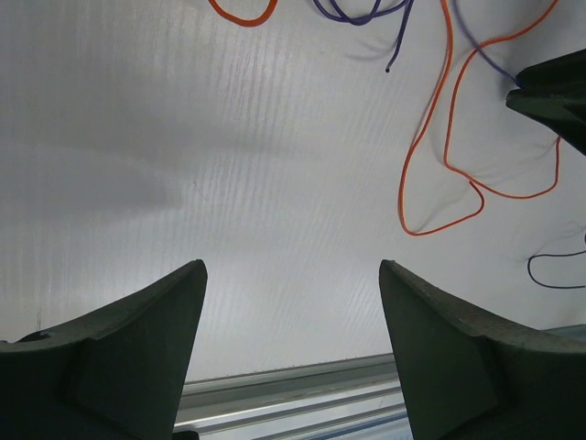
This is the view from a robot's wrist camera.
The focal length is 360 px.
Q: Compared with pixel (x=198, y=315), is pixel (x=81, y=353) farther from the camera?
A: no
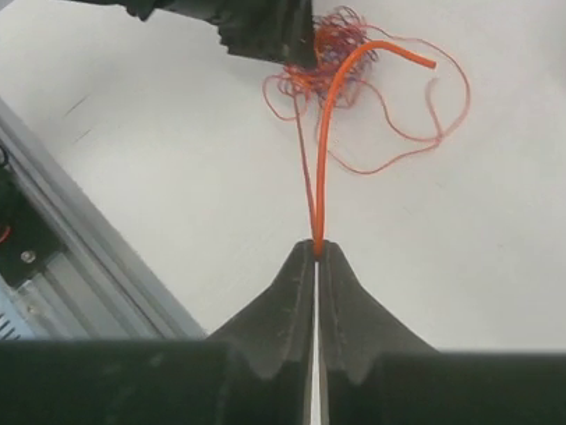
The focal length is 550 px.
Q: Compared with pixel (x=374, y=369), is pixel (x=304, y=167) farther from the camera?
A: yes
